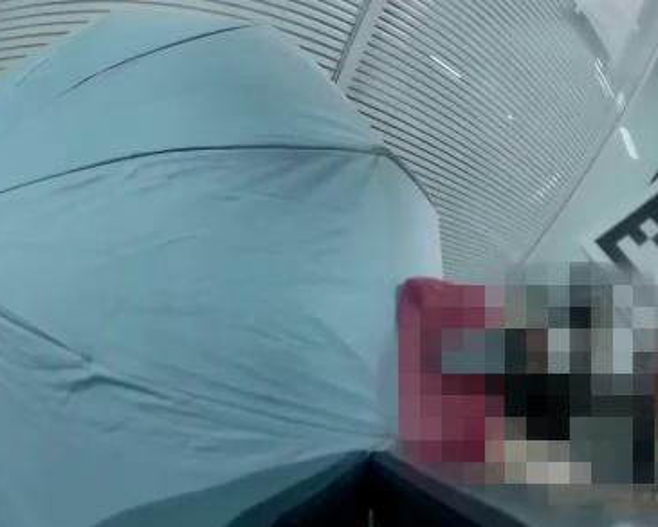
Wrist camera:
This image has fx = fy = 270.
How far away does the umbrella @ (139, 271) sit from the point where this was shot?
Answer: 12.5 centimetres
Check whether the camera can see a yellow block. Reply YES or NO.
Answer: NO
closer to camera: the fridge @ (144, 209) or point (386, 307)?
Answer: No fridge in view, so I can't say.
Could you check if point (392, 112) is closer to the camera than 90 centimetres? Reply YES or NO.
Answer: YES
